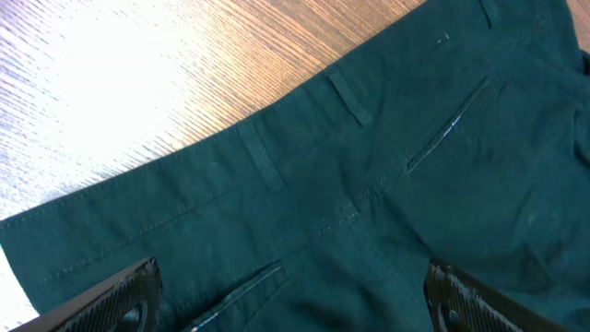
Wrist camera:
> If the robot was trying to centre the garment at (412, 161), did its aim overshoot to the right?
No
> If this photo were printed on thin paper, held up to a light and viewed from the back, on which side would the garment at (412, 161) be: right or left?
Left
